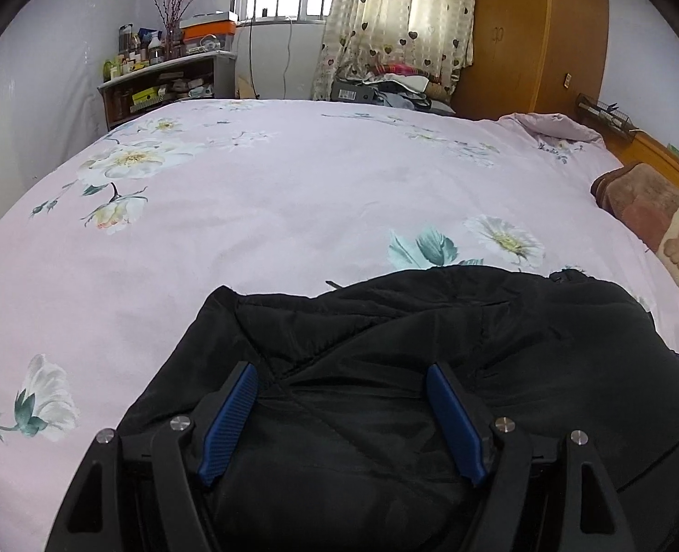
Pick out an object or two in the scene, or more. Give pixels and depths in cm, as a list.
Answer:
- pink floral bedspread (296, 196): 28.6 cm

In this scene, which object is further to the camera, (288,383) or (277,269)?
(277,269)

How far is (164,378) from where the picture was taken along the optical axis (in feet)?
0.349

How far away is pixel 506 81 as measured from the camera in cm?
103.9

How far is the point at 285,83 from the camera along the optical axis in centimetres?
145.8

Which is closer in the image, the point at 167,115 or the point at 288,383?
the point at 288,383

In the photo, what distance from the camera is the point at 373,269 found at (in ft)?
0.731

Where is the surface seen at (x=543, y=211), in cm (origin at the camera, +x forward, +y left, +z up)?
(37.8, -34.5, 11.4)

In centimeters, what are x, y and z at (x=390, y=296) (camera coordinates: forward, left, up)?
(15.1, -2.8, -1.1)

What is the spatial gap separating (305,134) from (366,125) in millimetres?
183

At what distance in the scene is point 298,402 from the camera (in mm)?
119

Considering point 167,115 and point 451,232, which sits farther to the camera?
point 167,115

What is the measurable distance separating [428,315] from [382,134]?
503mm

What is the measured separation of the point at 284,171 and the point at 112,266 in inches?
8.91

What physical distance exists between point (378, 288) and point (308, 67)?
5.899 feet

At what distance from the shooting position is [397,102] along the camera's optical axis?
128.0 centimetres

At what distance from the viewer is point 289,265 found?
0.692ft

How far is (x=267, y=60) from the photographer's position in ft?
4.342
